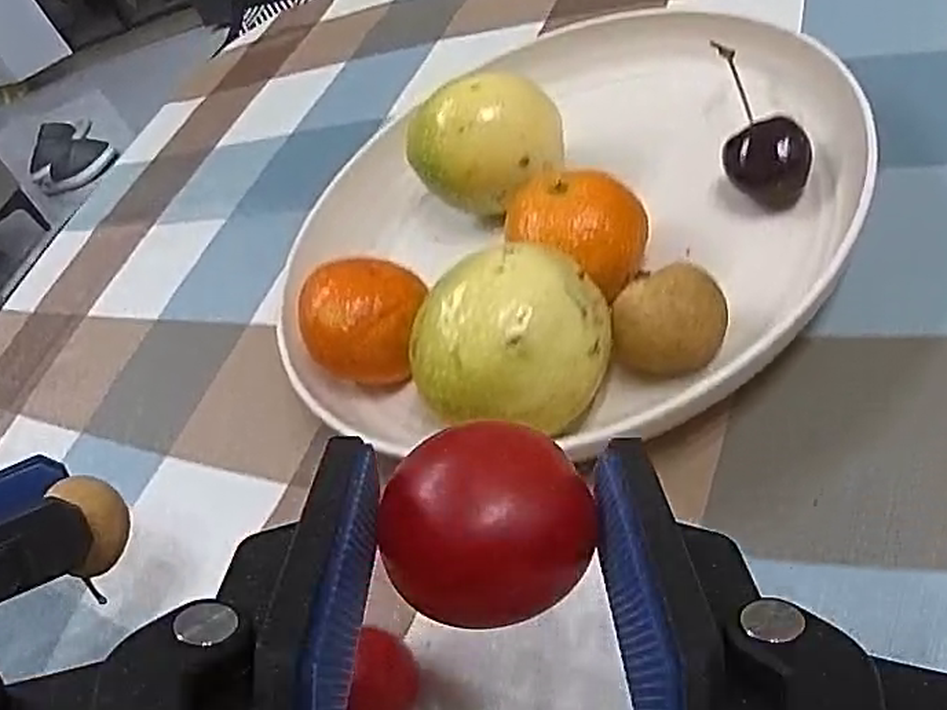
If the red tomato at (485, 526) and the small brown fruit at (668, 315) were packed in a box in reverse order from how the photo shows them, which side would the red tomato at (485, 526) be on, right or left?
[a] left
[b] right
b

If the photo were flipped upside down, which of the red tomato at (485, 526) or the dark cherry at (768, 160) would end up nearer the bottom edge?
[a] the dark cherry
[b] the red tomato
a

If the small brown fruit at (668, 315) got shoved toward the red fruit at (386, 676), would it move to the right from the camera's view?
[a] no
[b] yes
a

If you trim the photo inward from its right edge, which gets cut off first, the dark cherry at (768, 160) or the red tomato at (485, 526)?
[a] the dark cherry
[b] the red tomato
a

